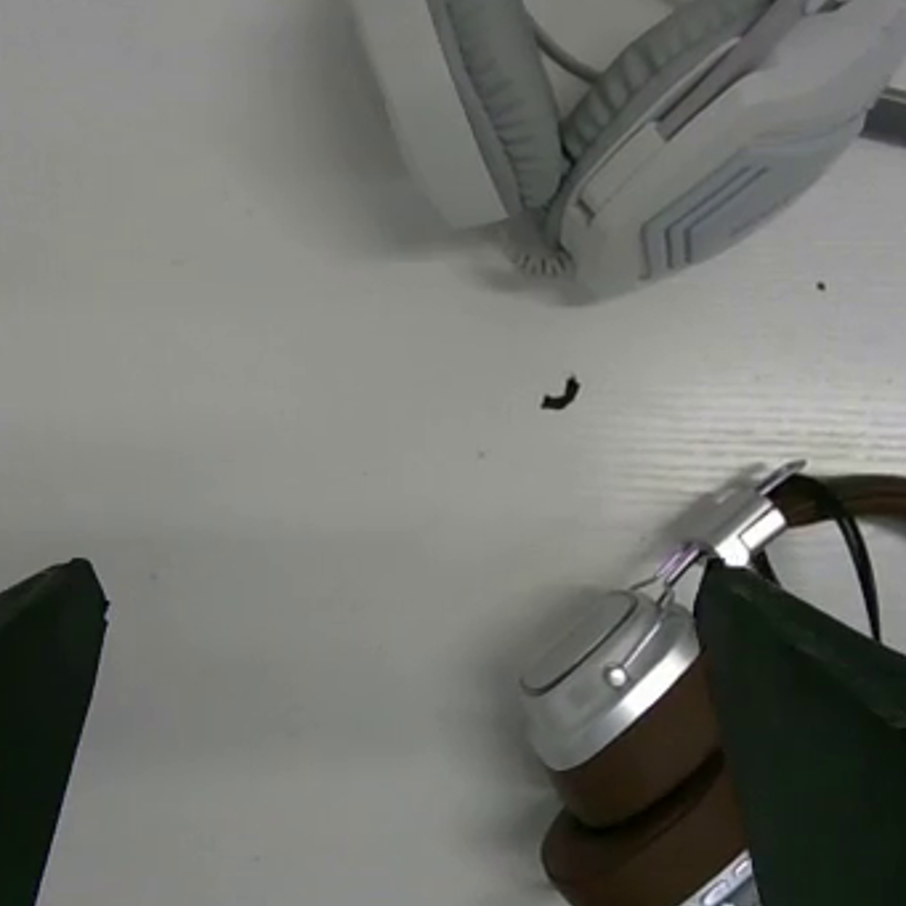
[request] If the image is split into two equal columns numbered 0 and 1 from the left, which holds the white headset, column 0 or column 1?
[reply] column 1
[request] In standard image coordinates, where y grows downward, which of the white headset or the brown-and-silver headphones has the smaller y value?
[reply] the white headset
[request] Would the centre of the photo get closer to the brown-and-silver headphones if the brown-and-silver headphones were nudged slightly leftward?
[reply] yes
